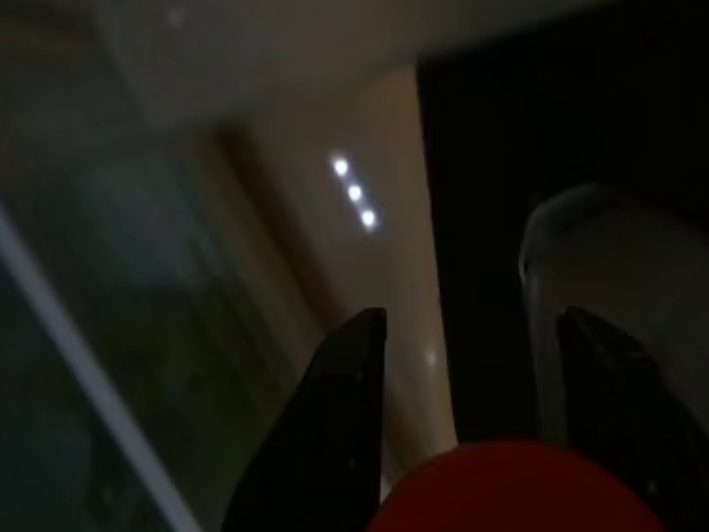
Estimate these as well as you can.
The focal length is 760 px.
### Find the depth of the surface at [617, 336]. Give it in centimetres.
9.4 cm

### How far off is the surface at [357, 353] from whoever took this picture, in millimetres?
95 mm

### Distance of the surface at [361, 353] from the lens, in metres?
0.095 m

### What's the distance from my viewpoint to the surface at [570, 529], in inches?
2.6 in

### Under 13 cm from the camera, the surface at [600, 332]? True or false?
true

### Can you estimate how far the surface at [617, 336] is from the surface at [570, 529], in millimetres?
34 mm

